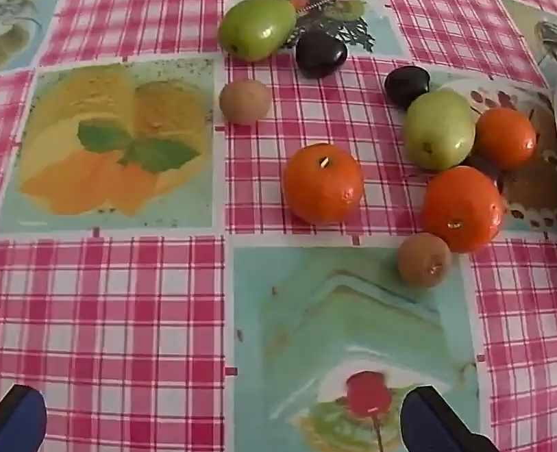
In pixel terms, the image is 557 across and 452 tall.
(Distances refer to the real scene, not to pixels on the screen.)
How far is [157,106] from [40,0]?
17.3 cm

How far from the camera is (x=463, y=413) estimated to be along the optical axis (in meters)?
0.17

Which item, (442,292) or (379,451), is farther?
(442,292)

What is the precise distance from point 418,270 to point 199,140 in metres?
0.13

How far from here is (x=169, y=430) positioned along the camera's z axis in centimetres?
15.3

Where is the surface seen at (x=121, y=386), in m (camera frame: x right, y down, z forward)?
(-0.065, 0.067, 0.159)

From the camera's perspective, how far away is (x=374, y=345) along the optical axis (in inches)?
7.00

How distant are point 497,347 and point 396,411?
0.06 meters

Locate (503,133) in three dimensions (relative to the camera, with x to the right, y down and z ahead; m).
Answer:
(0.125, -0.053, 0.206)

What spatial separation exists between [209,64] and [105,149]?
0.08 metres

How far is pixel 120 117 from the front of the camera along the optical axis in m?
0.22

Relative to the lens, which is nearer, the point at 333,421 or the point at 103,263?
the point at 333,421

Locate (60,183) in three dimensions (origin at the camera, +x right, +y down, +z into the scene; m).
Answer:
(-0.112, -0.025, 0.198)

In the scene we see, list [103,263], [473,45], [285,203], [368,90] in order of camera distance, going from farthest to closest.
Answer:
[473,45], [368,90], [285,203], [103,263]

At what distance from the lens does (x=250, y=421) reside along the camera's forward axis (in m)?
0.16

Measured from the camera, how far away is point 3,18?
0.26 meters

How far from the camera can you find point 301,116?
0.23m

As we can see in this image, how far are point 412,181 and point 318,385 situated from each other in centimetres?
11.7

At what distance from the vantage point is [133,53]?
0.24 metres

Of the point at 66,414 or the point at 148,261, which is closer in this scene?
the point at 66,414

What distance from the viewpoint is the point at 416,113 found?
7.85 inches

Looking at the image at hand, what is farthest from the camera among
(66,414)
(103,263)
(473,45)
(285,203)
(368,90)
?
(473,45)

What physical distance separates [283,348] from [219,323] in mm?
30
